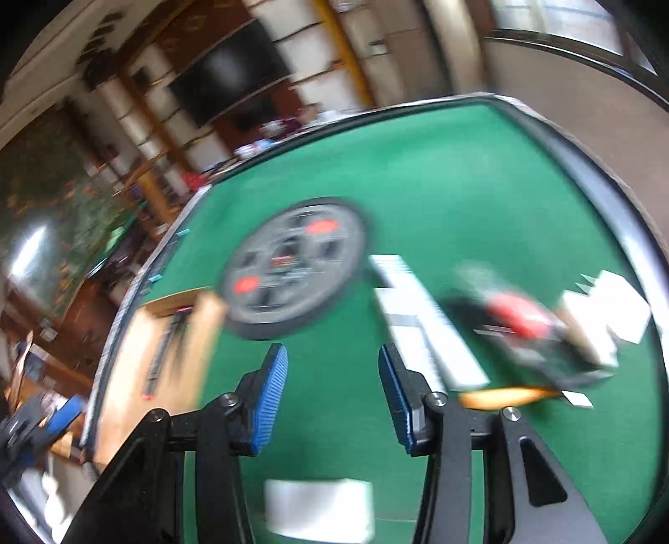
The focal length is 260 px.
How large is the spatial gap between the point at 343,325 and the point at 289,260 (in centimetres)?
12.2

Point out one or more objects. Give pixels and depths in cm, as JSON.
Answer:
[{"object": "grey-and-black dial", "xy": [293, 268], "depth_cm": 29.5}]

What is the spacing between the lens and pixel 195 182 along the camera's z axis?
2.516 metres

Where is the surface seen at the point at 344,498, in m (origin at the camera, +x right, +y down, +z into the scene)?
(0.007, 0.135, 0.118)

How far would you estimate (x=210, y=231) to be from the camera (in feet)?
1.589

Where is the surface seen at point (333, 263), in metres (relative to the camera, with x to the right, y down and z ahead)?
(-0.001, -0.019, 0.273)

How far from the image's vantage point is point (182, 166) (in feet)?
8.231

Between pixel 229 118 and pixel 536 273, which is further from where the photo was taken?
pixel 229 118

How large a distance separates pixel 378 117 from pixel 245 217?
0.373m

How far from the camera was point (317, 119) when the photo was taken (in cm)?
198.6

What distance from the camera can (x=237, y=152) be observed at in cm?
233.4

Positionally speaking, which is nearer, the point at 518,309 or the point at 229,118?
the point at 518,309

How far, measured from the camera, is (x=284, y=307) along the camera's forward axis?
0.264 m

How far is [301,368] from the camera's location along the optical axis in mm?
213

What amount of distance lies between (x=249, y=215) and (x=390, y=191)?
25.7 cm

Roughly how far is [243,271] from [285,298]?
0.326 feet

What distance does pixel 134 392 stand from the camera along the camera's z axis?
280 mm

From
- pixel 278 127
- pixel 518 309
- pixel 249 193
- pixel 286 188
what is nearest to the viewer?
pixel 518 309
